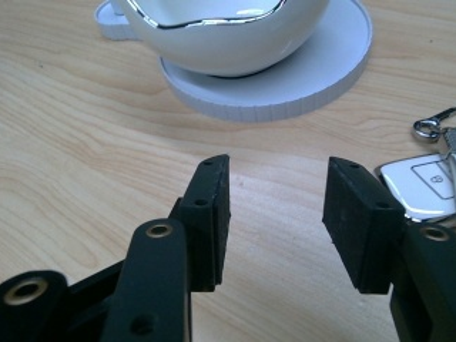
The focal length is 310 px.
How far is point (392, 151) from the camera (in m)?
0.186
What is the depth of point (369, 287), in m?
0.081
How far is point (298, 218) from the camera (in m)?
0.170
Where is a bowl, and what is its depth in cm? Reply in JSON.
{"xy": [225, 39], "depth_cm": 16.3}
